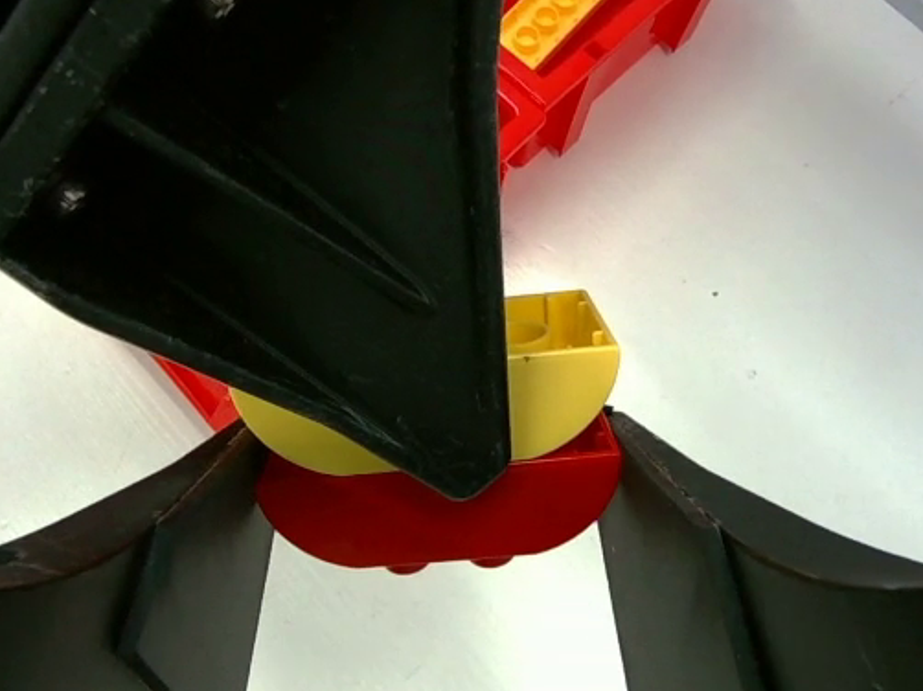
If the gripper's shell got scuffed by the long yellow lego at (561, 0), which side, left or right in the camera's view, would the scuff least likely be on?
A: right B: left
B
If you had to nudge the long yellow lego at (561, 0) out of the gripper's reach, which direction, left or right, in the camera frame would you nudge it?
A: left B: right
B
If pixel rows were numbered from the bottom of the photo upward, which of the long yellow lego at (561, 0) or the yellow curved lego at (541, 326) would sit on a higher-numbered row?
A: the long yellow lego B: the yellow curved lego
A
Moving at the same steady speed straight from the camera, which could the gripper reach last, the yellow curved lego at (541, 326) or the long yellow lego at (561, 0)?
A: the yellow curved lego B: the long yellow lego
B
Dragging both straight at the camera, does the yellow curved lego at (541, 326) reach it before the long yellow lego at (561, 0)?
A: no B: yes
B
